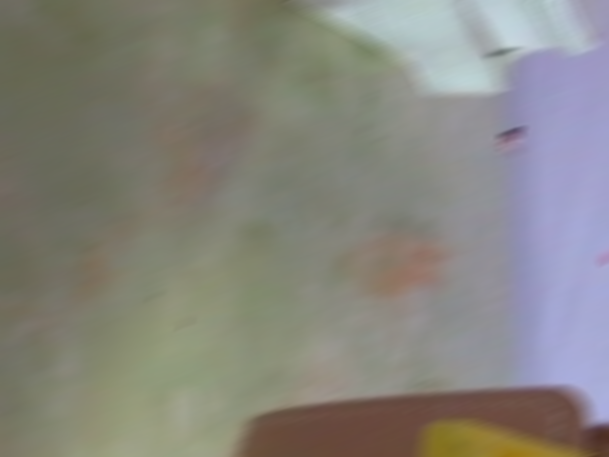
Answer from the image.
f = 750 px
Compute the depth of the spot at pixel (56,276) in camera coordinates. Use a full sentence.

The z-distance from the camera to the spot at pixel (56,276) is 0.164 m.

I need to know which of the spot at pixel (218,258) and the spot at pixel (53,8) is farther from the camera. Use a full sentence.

From the camera's viewpoint, the farther of the spot at pixel (218,258) and the spot at pixel (53,8) is the spot at pixel (218,258).

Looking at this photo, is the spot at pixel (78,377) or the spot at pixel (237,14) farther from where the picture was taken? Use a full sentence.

Seen from the camera, of the spot at pixel (78,377) and the spot at pixel (237,14) the further one is the spot at pixel (237,14).

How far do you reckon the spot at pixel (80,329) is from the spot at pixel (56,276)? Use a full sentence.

The vector from the spot at pixel (80,329) to the spot at pixel (56,276) has a length of 0.015 m.

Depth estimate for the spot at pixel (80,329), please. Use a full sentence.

From the lens, the spot at pixel (80,329) is about 0.171 m away.

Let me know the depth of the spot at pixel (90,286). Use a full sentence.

From the lens, the spot at pixel (90,286) is about 0.175 m away.

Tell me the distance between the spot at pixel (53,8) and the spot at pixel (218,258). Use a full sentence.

Taking depth into account, the spot at pixel (53,8) and the spot at pixel (218,258) are 0.094 m apart.

